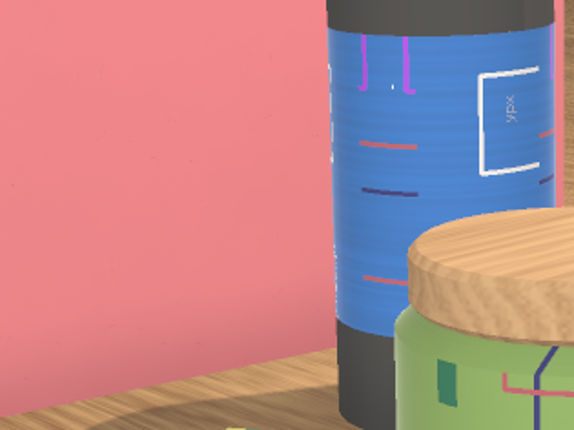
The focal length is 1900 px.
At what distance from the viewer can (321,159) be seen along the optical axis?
32.78 inches

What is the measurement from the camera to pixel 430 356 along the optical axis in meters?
0.43

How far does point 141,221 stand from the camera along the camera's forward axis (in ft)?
2.60

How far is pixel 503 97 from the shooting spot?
0.70 m

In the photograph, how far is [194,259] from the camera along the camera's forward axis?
0.81 metres

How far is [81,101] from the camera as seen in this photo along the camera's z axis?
0.77 m

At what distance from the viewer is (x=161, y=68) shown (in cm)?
78.5
